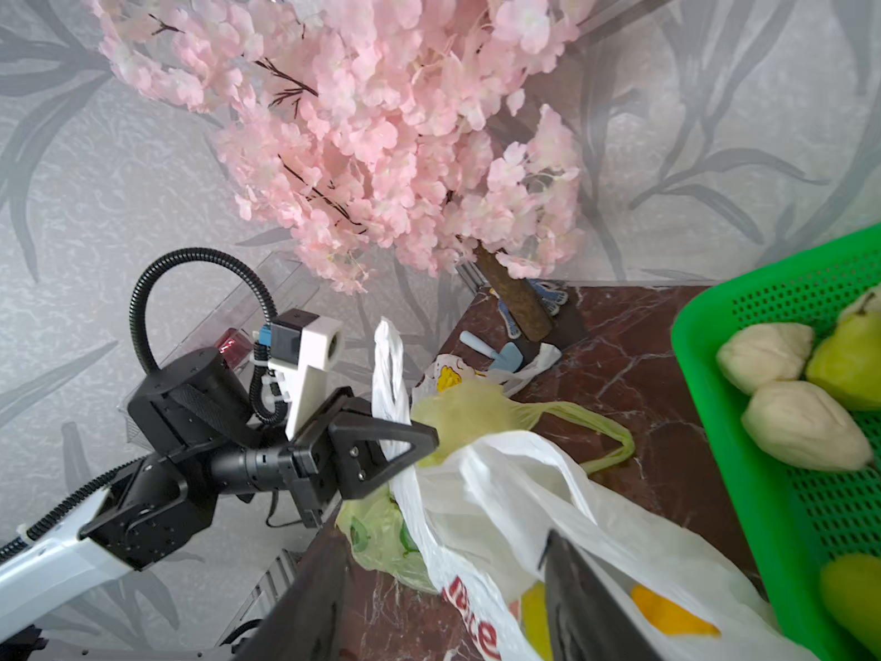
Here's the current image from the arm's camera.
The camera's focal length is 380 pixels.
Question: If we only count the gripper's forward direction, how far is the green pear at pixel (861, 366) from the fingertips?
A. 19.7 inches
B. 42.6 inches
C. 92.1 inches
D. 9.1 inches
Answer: D. 9.1 inches

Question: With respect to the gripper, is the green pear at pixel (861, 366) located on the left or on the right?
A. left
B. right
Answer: B. right

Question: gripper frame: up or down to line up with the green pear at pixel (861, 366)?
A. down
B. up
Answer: A. down

